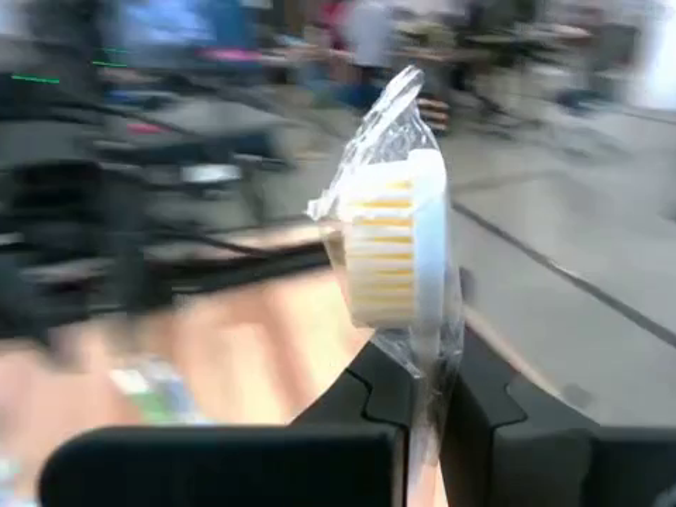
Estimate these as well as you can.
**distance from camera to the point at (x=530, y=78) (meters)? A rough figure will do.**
I'd say 4.6 m.

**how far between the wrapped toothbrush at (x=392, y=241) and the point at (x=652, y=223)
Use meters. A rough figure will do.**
Approximately 3.3 m.

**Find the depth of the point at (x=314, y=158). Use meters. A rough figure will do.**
Approximately 4.2 m.

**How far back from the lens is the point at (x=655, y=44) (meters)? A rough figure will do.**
Maybe 4.3 m.

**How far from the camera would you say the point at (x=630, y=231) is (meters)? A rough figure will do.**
Depth: 2.6 m.

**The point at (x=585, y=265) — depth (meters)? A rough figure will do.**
It's roughly 2.3 m from the lens.

